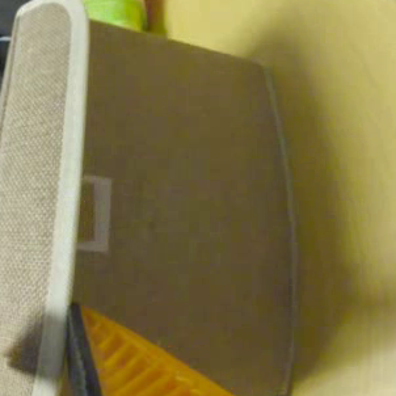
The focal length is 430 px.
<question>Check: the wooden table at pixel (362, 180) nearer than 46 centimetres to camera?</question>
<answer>yes</answer>
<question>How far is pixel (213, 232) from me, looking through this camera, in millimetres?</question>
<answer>The depth is 228 millimetres.</answer>
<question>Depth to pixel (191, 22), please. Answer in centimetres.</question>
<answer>Pixel (191, 22) sits about 41.4 centimetres away.</answer>
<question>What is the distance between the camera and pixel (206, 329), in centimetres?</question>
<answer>About 21.1 centimetres from the camera.</answer>
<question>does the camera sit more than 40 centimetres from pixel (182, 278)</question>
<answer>no</answer>
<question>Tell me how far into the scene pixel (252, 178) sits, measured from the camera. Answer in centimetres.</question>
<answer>The camera is 26.4 centimetres from pixel (252, 178).</answer>
